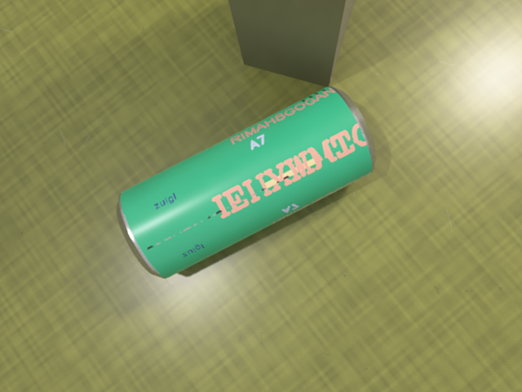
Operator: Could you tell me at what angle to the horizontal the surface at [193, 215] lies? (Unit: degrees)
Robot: approximately 17°
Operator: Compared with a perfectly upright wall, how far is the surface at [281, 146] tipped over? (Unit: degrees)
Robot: approximately 84°
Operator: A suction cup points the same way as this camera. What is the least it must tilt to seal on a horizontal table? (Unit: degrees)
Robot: approximately 10°
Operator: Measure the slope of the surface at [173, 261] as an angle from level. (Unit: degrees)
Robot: approximately 57°
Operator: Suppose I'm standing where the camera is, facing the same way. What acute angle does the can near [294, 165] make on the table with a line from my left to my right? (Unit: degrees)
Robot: approximately 27°
